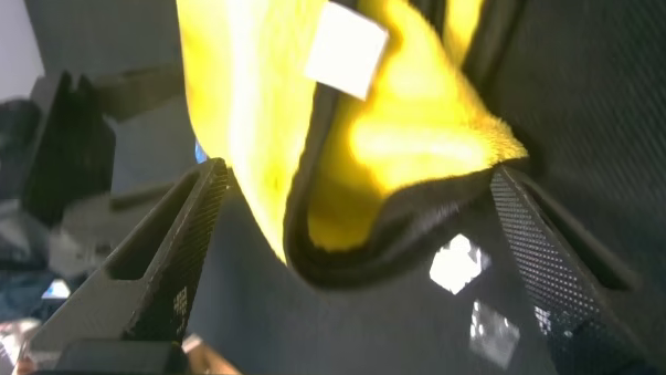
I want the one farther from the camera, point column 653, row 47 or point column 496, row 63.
point column 496, row 63
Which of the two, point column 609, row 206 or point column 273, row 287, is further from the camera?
point column 273, row 287
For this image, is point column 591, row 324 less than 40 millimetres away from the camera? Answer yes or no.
no
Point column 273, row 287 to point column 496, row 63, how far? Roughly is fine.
~202 millimetres
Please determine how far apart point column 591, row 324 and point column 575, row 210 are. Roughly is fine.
~64 millimetres
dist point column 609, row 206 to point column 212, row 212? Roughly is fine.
~130 millimetres
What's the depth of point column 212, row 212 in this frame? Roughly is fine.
~112 millimetres
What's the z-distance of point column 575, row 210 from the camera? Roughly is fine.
~126 millimetres
